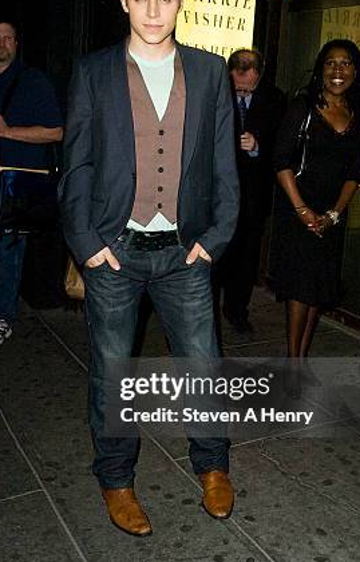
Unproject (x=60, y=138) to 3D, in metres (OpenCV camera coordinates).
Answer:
(-0.82, -0.98, 4.66)

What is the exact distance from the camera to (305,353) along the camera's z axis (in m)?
4.37

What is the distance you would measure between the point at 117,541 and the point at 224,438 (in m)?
0.63

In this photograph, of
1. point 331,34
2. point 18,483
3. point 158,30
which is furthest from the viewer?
point 331,34

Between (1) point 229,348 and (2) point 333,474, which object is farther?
(1) point 229,348

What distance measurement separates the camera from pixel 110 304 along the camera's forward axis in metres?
2.80

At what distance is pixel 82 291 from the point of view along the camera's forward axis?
15.1 ft

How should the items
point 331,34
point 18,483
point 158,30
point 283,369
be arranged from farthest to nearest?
point 331,34 → point 283,369 → point 18,483 → point 158,30

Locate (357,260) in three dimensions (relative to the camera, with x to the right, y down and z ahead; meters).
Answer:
(1.55, -0.18, 5.93)

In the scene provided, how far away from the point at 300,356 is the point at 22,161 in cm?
226

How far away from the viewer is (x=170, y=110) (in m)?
2.64

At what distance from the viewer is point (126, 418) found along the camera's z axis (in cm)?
301

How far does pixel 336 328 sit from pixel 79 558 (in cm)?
344

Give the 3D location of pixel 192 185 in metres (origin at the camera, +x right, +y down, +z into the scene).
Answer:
(0.05, -0.38, 2.72)

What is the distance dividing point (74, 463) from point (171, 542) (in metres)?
0.76

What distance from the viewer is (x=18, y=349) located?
476 centimetres

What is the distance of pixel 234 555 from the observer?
2.77 meters

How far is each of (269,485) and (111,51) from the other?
2107mm

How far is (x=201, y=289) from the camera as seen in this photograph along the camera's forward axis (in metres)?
2.91

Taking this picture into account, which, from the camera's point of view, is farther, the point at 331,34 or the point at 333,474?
the point at 331,34

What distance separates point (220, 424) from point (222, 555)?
1.75 feet

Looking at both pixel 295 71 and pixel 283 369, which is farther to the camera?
pixel 295 71

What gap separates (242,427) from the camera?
383 centimetres
